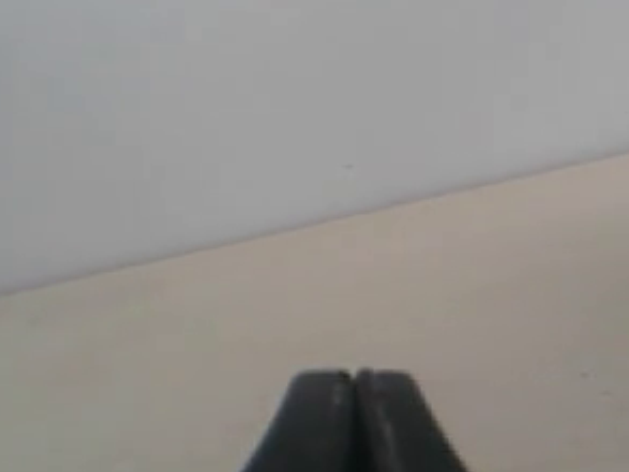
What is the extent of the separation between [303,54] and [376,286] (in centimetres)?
15.0

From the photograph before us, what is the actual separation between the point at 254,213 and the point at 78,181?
114 mm

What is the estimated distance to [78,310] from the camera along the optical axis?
679 mm

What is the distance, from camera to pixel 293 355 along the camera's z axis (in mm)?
562

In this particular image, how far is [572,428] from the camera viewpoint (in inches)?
17.85

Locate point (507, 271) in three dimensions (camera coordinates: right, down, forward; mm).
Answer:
(106, 19, 579)

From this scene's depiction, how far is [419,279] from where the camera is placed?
0.60 metres

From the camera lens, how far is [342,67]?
2.113 feet

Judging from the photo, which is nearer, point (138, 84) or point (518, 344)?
point (518, 344)

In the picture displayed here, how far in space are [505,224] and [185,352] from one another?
0.20 metres

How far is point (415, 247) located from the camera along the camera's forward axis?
632 mm

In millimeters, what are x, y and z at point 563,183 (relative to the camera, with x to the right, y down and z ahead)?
(156, -33, 656)

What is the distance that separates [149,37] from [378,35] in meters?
0.14

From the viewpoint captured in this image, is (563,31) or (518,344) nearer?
(518,344)

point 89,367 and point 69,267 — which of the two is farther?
point 69,267

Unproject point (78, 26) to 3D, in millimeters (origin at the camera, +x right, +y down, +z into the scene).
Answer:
(-140, -124, 626)

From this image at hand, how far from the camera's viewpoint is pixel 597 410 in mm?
458

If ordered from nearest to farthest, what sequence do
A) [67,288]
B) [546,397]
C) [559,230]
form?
[546,397] < [559,230] < [67,288]

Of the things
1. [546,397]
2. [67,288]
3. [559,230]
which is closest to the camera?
[546,397]

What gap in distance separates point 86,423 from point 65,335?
0.349 ft

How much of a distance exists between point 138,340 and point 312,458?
53.6cm

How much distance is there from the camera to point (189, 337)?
60.7 centimetres

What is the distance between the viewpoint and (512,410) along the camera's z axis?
0.47 m
